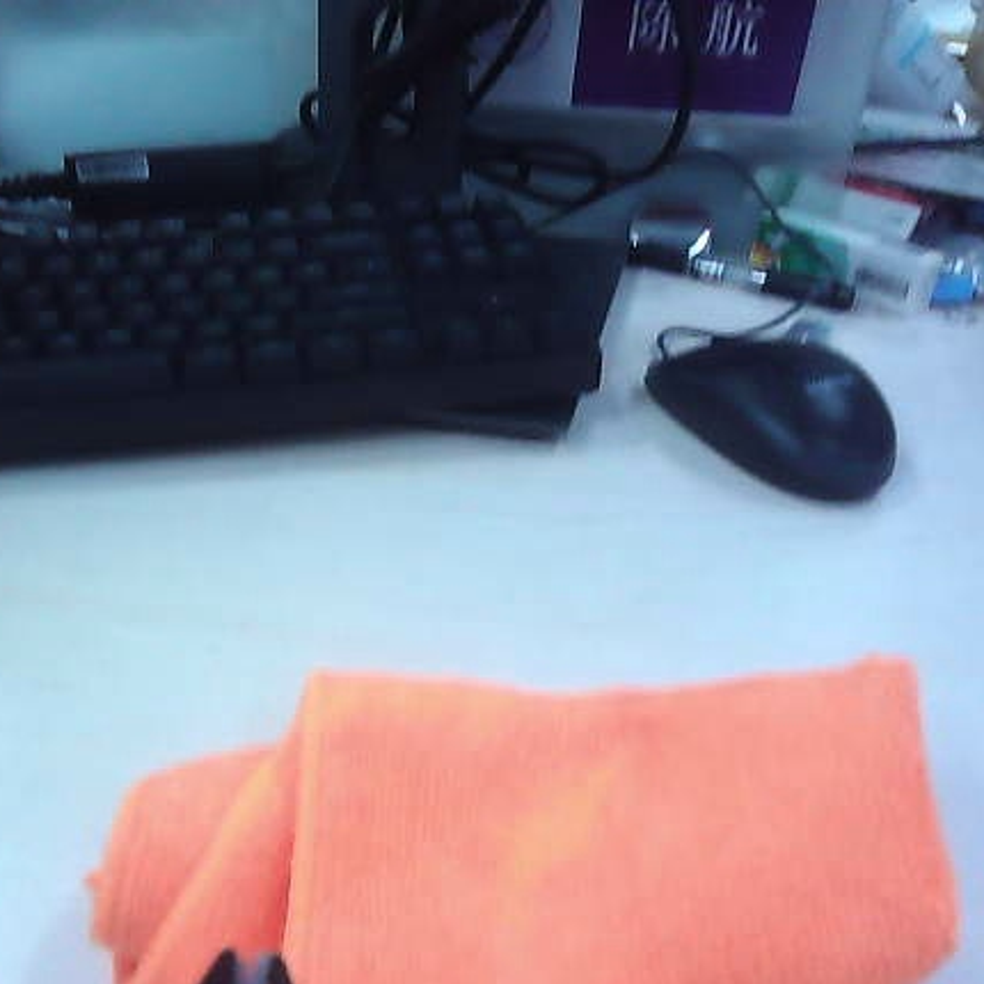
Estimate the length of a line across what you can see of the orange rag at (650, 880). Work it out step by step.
Real size ≈ 16.5 cm
Opposite edges: (97, 897), (950, 872)
Size in the image = √((950 − 97)² + (897 − 872)²) = 853 px
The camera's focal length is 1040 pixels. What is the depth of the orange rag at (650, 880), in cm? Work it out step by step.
Distance = focal length × real size / size in the image = 1040 × 16.5 / 853 = 20.1 cm
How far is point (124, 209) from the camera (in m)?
0.573
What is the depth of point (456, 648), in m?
0.317
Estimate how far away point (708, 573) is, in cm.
34.7
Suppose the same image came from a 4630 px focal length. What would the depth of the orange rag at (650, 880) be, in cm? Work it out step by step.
Distance = focal length × real size / size in the image = 4630 × 16.5 / 853 = 89.6 cm
